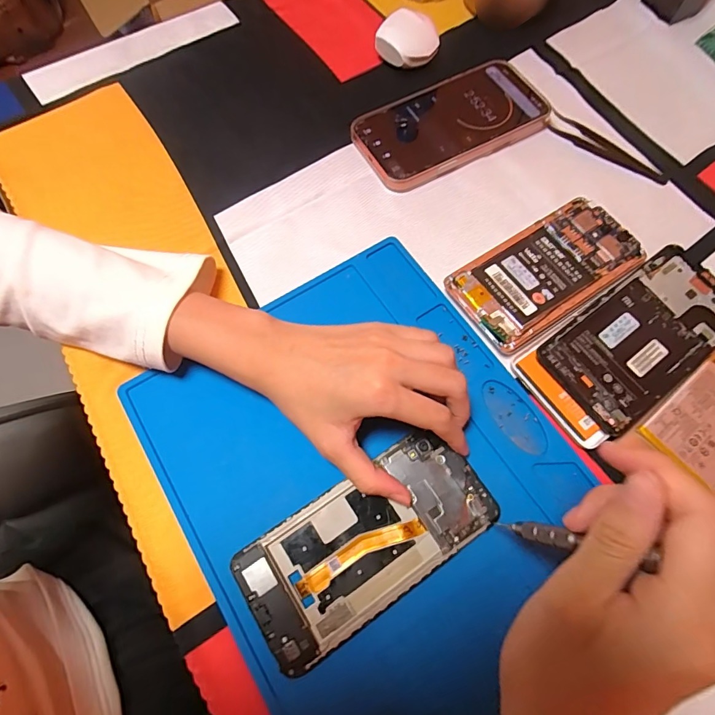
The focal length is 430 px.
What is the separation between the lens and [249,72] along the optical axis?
1.352ft

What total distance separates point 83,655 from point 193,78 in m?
0.49

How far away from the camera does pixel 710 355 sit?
0.29 meters

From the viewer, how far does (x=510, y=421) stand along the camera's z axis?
28.6 cm

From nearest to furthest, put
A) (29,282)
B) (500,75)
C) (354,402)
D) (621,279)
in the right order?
(354,402)
(29,282)
(621,279)
(500,75)

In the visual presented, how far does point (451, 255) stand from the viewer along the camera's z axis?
0.33 meters

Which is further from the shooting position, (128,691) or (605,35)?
(605,35)

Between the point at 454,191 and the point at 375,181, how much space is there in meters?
0.07

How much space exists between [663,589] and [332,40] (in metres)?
0.51

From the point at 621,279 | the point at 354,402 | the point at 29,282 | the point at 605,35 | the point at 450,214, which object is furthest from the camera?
the point at 605,35

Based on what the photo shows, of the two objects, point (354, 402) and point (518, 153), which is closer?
point (354, 402)

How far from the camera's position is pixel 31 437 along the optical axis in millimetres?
432

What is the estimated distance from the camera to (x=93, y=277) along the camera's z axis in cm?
27.2

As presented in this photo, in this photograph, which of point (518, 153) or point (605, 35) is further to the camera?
point (605, 35)

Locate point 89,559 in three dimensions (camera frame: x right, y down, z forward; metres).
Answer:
(-0.238, 0.180, 0.383)

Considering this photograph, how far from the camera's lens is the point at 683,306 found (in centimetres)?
30.5

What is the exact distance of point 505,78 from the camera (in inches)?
15.27

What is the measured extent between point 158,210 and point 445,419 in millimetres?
290

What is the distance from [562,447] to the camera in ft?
0.91

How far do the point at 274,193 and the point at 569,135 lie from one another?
0.865 feet

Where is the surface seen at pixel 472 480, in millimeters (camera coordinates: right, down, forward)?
(70, 76, 264)

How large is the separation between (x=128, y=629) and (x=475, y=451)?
30.9 cm

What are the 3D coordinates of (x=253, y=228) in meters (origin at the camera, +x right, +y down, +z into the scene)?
(-0.082, -0.102, 0.342)
